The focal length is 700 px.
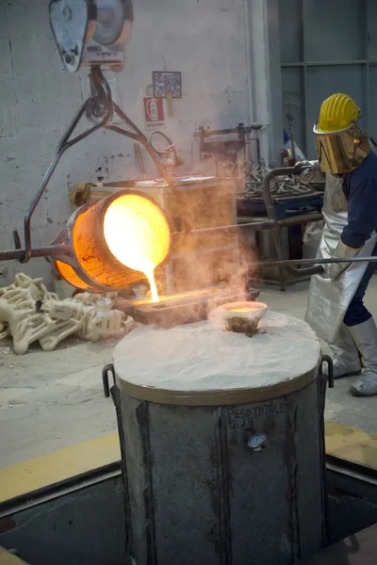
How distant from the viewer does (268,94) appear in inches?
290

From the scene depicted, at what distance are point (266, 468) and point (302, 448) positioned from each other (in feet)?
0.39

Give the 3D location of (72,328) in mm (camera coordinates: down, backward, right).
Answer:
(324, -4934, -826)

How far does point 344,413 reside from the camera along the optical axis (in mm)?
3471

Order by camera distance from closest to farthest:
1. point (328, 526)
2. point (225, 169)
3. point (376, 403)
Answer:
point (328, 526)
point (376, 403)
point (225, 169)

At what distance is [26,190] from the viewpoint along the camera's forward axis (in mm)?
6039

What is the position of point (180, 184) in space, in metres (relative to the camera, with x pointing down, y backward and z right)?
(-0.77, -5.42, -0.06)

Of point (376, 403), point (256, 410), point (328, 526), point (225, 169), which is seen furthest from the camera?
point (225, 169)

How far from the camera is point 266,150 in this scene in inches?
291

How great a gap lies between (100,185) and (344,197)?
280cm

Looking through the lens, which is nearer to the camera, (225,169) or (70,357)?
(70,357)

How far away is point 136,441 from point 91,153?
4.89 metres

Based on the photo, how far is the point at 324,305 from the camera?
378 centimetres

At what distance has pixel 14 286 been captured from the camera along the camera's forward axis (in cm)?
533

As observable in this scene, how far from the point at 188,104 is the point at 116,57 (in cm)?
535

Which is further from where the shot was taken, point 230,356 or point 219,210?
point 219,210

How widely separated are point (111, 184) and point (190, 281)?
113 cm

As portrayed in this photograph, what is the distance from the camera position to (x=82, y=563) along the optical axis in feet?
7.62

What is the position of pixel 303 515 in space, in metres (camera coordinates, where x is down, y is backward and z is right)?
(0.63, -1.88, 0.31)

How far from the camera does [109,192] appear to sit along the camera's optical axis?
227 inches

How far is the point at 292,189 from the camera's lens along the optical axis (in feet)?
20.4

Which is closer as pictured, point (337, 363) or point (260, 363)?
point (260, 363)

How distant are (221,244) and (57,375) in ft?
6.62
